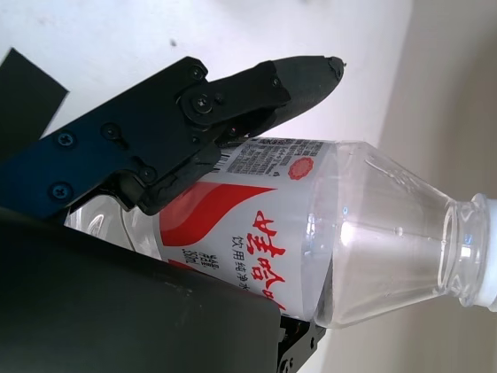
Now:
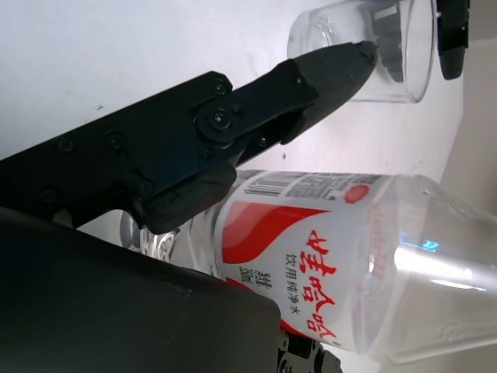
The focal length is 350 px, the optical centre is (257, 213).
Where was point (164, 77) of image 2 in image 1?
out of view
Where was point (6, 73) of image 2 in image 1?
out of view
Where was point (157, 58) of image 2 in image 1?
out of view
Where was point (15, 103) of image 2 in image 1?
out of view
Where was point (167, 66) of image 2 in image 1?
out of view
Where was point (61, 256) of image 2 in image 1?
on the gripper
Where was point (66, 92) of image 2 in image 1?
out of view
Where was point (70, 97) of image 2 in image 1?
out of view
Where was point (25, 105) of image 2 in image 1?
out of view
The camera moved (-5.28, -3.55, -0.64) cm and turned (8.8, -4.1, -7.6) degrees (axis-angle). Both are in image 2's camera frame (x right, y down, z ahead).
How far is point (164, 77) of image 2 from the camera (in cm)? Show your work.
Match in image 1: out of view, so can't triangulate
Depth by eye ≈ 17.1 cm
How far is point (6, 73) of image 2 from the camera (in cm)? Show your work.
Match in image 1: out of view, so can't triangulate
Depth by eye ≈ 12.1 cm
